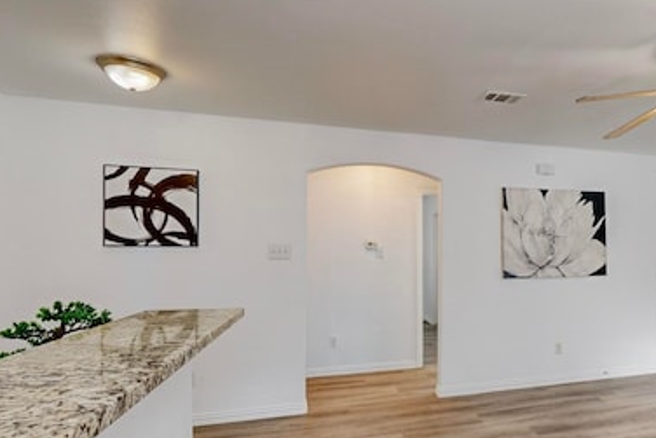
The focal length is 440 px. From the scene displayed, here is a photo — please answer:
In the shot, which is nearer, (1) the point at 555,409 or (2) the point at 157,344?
(2) the point at 157,344

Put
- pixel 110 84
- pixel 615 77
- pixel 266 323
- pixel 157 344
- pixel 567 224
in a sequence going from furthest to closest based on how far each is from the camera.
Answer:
1. pixel 567 224
2. pixel 266 323
3. pixel 110 84
4. pixel 615 77
5. pixel 157 344

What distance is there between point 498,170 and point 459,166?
393mm

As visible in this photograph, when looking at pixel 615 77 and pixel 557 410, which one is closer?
pixel 615 77

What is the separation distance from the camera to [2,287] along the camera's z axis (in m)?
3.02

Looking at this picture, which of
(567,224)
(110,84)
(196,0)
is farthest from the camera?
(567,224)

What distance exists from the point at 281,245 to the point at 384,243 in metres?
1.63

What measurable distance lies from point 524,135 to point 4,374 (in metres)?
3.82

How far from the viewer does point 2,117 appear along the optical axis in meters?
3.09

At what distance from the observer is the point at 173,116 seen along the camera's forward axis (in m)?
3.38

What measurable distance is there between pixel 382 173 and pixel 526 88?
2.25 meters

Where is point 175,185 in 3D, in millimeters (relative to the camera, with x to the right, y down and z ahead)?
(-1096, -225, 3332)

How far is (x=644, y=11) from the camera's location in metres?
1.79

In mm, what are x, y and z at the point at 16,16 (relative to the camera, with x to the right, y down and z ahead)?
(-1352, -876, 2108)

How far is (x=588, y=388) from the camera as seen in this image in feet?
12.5

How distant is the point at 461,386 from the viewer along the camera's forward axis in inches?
148

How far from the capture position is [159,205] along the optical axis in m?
3.30

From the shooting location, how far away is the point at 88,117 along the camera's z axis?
326 centimetres

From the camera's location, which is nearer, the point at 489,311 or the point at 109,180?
the point at 109,180

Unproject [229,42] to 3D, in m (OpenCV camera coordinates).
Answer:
(-0.46, -0.85, 2.25)

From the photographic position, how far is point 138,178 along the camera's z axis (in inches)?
130

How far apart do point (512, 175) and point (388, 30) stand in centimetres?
246

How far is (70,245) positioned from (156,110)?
1.12m
